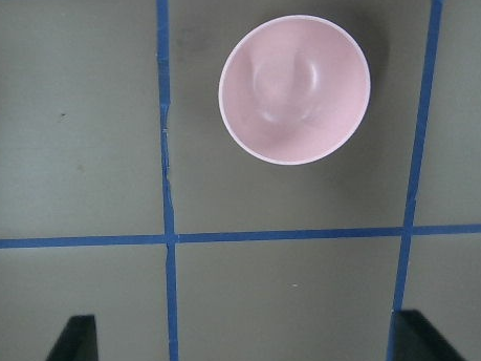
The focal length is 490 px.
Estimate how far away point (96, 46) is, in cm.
41.9
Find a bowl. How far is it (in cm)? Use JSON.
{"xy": [294, 82], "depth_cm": 43.1}
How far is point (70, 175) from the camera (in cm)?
45.6
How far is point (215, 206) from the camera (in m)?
0.471
